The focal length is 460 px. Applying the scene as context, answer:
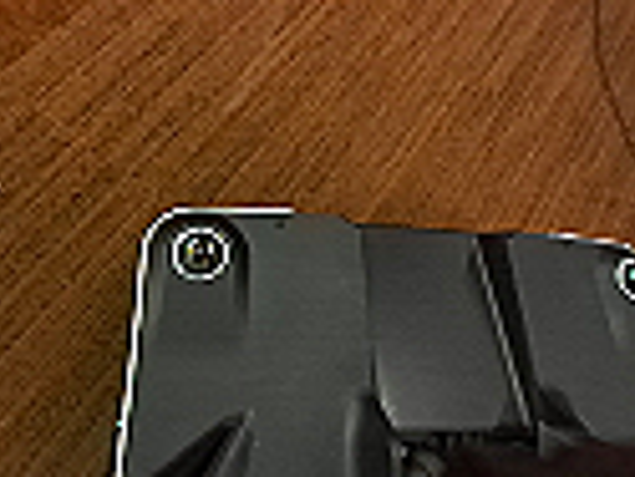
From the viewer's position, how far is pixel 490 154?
0.951 meters

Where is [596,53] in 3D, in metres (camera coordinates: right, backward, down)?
(0.685, -1.126, -0.455)

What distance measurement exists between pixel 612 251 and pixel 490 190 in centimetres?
35.6

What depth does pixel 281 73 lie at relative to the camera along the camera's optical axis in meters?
0.860

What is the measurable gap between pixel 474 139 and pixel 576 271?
455 millimetres

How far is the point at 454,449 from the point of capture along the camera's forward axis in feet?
1.537

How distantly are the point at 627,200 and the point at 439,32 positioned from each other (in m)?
0.563

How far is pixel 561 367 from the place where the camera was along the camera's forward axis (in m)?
0.514

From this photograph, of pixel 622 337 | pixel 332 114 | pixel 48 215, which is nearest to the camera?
pixel 622 337

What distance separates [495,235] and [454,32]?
2.078 feet

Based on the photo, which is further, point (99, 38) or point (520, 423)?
point (99, 38)

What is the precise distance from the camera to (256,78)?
84.1 centimetres

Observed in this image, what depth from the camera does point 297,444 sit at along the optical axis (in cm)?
40.9

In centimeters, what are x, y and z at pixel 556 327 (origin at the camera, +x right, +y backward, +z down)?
(27.6, -53.2, 10.3)

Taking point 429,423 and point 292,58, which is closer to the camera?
point 429,423

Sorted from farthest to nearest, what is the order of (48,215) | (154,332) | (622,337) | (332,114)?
(332,114)
(48,215)
(622,337)
(154,332)

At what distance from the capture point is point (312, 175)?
0.820 metres

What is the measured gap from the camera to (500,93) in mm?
1002

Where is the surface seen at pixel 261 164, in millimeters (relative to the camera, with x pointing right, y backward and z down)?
(-96, -797, -127)

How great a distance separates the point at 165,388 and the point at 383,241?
0.956 ft

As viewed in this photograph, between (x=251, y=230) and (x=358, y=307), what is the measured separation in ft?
0.437

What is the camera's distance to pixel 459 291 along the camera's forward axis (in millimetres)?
550

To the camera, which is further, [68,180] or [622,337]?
[68,180]
